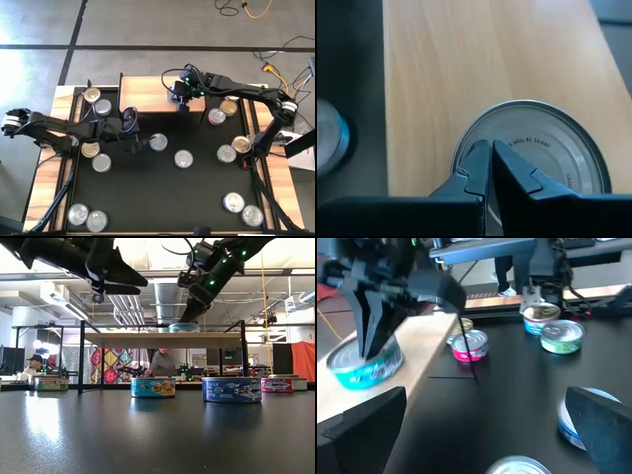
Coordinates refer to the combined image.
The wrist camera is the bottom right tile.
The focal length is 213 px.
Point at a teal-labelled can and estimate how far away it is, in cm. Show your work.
Position in the image: (364, 362)
Opposite edges: (334, 376), (398, 344)
Apparent size = sqrt((398 - 334)^2 + (376 - 344)^2) = 72 px
Actual size: about 8.0 cm
Distance from the camera = focal length * actual size / apparent size = 213 * 8.0 / 72 = 23.7 cm
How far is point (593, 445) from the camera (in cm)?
8.7
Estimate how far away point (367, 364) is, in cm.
23.5
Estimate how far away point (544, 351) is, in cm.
46.9
